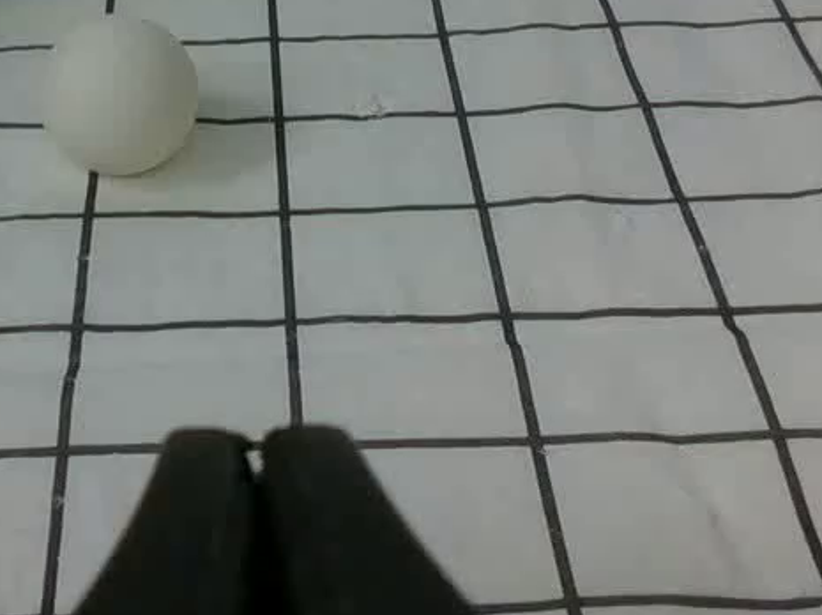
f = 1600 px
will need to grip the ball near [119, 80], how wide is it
3.7 cm
